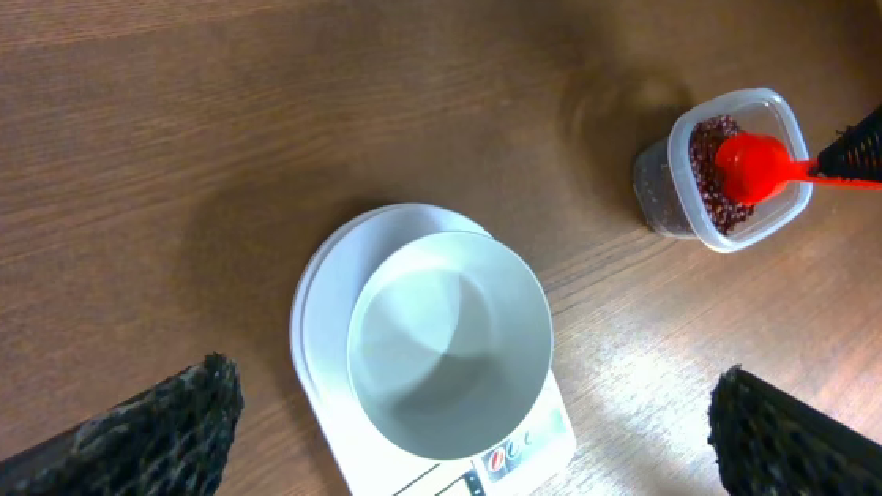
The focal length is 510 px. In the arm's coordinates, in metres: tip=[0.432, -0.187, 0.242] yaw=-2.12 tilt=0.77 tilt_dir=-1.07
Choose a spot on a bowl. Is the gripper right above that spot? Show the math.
Bowl: at (450, 337)
Where the gripper would land: (313, 339)
Offset right in the picture ≈ 0.082 m
Offset up in the picture ≈ 0.001 m
Picture right, in the arm's axes = (cos(yaw), sin(yaw)) = (cos(-2.12), sin(-2.12)) = (-0.522, -0.853)
Picture up, in the arm's axes = (-sin(yaw), cos(yaw)) = (0.853, -0.522)
Move = offset right × picture right + offset up × picture up = 0.082 × (-0.522, -0.853) + 0.001 × (0.853, -0.522) = (-0.042, -0.070) m
Goal = tip + move = (0.432, -0.187) + (-0.042, -0.070) = (0.390, -0.257) m
Length of the move = √((-0.042)² + (-0.070)²) = 0.082 m
Lined up (within 0.02 m)? 0.082 ≥ 0.02, so no
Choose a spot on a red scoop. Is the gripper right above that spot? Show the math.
Red scoop: at (756, 163)
Where the gripper would land: (313, 339)
Offset right in the picture ≈ 0.332 m
Offset up in the picture ≈ 0.138 m
Picture right, in the arm's axes = (cos(yaw), sin(yaw)) = (cos(-2.12), sin(-2.12)) = (-0.522, -0.853)
Picture up, in the arm's axes = (-sin(yaw), cos(yaw)) = (0.853, -0.522)
Move = offset right × picture right + offset up × picture up = 0.332 × (-0.522, -0.853) + 0.138 × (0.853, -0.522) = (-0.056, -0.355) m
Goal = tip + move = (0.432, -0.187) + (-0.056, -0.355) = (0.376, -0.542) m
Length of the move = √((-0.056)² + (-0.355)²) = 0.359 m
Lined up (within 0.02 m)? 0.359 ≥ 0.02, so no
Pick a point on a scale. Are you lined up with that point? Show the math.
Scale: at (384, 471)
Where the gripper would land: (313, 339)
Offset right in the picture ≈ 0.048 m
Offset up in the picture ≈ -0.078 m
Picture right, in the arm's axes = (cos(yaw), sin(yaw)) = (cos(-2.12), sin(-2.12)) = (-0.522, -0.853)
Picture up, in the arm's axes = (-sin(yaw), cos(yaw)) = (0.853, -0.522)
Move = offset right × picture right + offset up × picture up = 0.048 × (-0.522, -0.853) + (-0.078) × (0.853, -0.522) = (-0.092, 0.000) m
Goal = tip + move = (0.432, -0.187) + (-0.092, 0.000) = (0.340, -0.187) m
Length of the move = √((-0.092)² + 0.000²) = 0.092 m
Lined up (within 0.02 m)? 0.092 ≥ 0.02, so no
